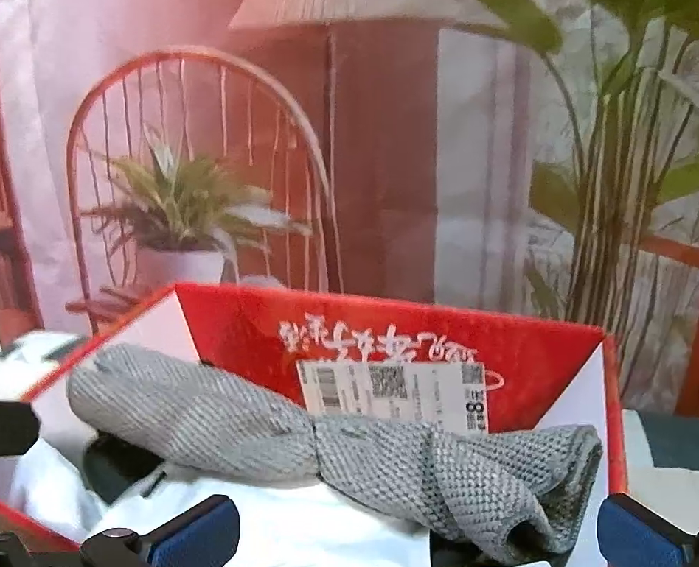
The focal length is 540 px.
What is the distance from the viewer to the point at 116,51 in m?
0.619

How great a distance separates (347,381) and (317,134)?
1.004ft

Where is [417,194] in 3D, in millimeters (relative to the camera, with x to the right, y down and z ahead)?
(69, -94, 567)

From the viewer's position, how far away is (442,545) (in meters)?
0.226

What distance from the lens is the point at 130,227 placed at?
716 mm

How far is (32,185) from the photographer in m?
0.756

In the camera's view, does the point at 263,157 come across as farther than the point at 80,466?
Yes

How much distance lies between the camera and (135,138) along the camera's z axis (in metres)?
0.659

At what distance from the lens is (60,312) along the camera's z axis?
0.839 m

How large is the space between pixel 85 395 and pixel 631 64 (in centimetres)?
50.9

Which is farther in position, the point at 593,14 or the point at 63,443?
the point at 593,14

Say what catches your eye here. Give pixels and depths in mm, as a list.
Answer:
- white shipping label [394,396]: 366 mm

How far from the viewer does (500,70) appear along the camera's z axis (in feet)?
1.601

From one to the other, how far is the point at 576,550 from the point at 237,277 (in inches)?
22.06

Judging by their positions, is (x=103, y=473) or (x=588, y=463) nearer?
(x=588, y=463)

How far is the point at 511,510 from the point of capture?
20.1 cm

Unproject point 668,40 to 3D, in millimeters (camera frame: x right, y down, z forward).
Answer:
(280, -238, 413)

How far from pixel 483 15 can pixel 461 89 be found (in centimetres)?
7.8
